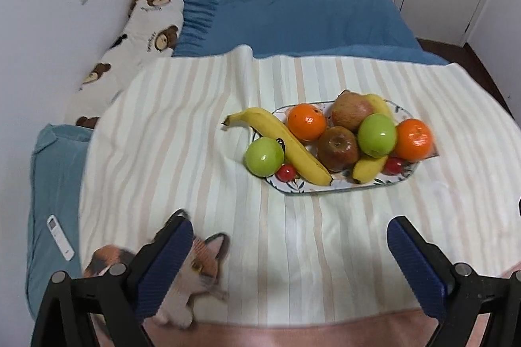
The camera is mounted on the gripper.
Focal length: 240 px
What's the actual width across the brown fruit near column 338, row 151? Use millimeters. 60 mm.
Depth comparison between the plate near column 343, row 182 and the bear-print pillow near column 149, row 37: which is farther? The bear-print pillow.
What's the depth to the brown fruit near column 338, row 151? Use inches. 12.9 in.
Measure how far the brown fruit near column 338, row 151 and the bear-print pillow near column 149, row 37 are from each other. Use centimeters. 106.7 cm.
